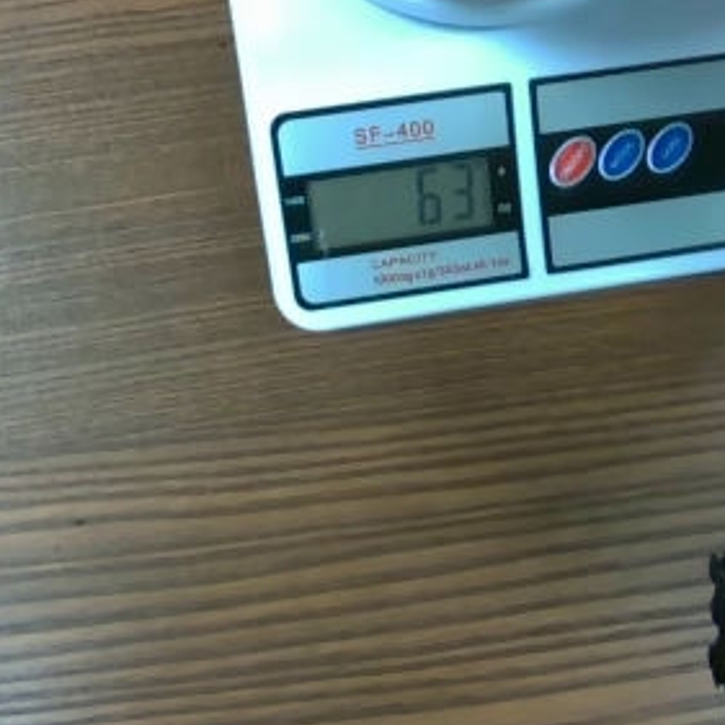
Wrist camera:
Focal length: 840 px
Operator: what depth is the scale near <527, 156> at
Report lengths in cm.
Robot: 23.8 cm
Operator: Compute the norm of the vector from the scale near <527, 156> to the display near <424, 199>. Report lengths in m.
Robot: 0.032 m
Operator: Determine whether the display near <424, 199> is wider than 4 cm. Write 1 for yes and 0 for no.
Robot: 0
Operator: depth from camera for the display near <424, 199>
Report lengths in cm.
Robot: 23.8 cm
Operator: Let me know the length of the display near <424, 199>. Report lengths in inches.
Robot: 2.0 in
